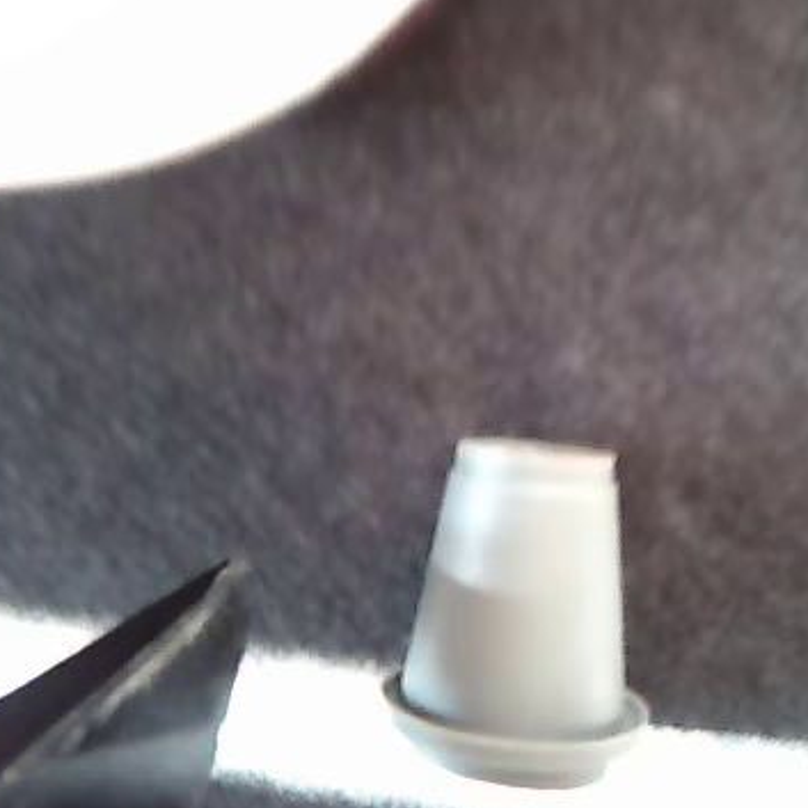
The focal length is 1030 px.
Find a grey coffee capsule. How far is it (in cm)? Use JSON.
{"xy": [516, 619], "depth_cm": 13.3}
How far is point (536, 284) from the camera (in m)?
0.151
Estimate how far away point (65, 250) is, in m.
0.148
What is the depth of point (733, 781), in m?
0.167
